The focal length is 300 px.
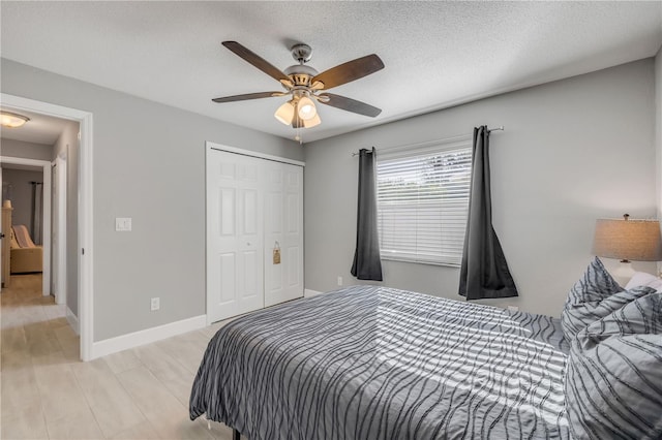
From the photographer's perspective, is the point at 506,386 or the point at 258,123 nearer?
the point at 506,386

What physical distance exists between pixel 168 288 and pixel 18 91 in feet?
6.60

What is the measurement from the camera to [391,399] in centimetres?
104

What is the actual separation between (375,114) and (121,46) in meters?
1.85

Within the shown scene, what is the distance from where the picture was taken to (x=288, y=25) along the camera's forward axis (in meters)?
1.86

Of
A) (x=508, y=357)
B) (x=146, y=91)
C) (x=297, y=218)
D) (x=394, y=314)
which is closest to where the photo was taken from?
(x=508, y=357)

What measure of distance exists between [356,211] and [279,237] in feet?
3.78

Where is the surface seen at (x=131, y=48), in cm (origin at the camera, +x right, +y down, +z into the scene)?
(-138, -119, 211)

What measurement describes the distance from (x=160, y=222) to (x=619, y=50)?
406cm

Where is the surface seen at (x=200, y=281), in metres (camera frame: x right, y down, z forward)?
(-1.47, 0.69, 3.41)

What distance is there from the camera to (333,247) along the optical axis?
4.26 m

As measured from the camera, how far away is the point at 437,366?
1244mm

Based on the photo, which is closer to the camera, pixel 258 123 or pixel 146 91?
pixel 146 91

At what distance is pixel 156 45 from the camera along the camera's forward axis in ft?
6.81

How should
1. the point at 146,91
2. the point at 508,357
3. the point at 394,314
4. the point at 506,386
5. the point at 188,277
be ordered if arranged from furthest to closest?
the point at 188,277, the point at 146,91, the point at 394,314, the point at 508,357, the point at 506,386

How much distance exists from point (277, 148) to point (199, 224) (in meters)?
1.54

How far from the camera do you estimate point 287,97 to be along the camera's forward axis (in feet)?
9.45

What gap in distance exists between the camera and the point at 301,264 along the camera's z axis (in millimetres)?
4605

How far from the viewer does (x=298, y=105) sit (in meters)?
2.09

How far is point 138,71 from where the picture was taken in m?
2.43

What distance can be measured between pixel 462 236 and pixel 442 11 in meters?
2.07

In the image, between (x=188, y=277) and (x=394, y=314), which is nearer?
(x=394, y=314)

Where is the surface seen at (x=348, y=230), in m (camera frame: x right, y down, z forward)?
(0.23, 0.15, 4.09)
